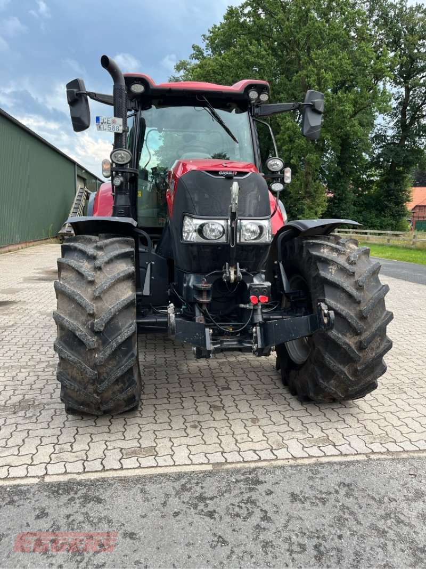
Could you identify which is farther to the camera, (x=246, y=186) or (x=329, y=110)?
(x=329, y=110)

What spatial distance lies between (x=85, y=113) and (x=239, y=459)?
9.71ft

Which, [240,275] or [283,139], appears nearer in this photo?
[240,275]

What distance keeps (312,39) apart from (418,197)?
153 ft

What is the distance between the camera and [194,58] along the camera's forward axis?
34969 millimetres

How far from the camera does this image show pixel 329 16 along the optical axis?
83.3 ft

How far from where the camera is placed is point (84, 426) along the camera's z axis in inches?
126

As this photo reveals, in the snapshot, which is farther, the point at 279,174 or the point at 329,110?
the point at 329,110

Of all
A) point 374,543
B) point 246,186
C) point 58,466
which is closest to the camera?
point 374,543

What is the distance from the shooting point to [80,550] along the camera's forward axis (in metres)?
2.06

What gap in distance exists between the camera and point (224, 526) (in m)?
2.21

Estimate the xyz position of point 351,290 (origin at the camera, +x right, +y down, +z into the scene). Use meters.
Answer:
(0.96, 0.04, 3.08)

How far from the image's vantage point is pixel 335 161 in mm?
28984

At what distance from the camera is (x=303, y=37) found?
2442 centimetres

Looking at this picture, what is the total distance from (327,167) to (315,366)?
28.2 m

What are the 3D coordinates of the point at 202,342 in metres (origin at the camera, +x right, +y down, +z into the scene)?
(-0.07, 0.39, 3.03)

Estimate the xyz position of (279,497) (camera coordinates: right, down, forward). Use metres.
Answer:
(0.37, 1.17, 2.44)

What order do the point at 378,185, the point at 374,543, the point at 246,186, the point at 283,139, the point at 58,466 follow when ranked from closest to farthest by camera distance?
the point at 374,543, the point at 58,466, the point at 246,186, the point at 283,139, the point at 378,185

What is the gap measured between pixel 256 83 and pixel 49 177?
19.3m

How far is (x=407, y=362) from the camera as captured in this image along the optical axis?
4.88 meters

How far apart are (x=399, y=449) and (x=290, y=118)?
23.6 meters

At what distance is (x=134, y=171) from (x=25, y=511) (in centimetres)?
277

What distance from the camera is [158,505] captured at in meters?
2.35
